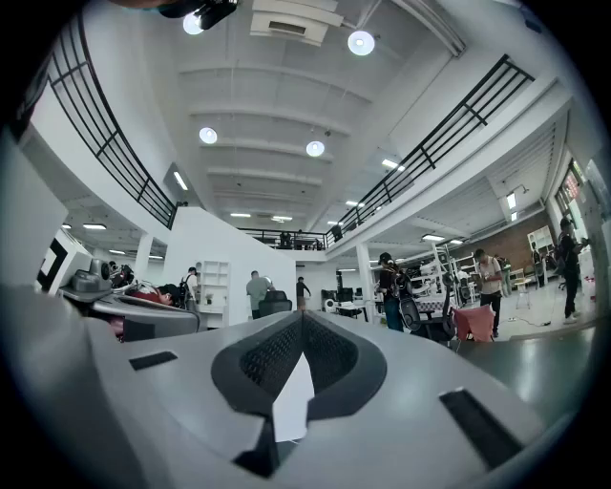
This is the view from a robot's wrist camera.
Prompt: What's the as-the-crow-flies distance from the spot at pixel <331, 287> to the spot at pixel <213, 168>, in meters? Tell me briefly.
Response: Around 7.38 metres.

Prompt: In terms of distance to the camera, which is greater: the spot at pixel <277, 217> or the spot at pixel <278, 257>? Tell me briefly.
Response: The farther one is the spot at pixel <277, 217>.

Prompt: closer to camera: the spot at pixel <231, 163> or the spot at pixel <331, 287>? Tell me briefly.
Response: Going with the spot at pixel <231, 163>.

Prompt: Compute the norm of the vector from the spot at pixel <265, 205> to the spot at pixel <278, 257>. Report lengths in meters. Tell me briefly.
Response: Around 4.43 metres.

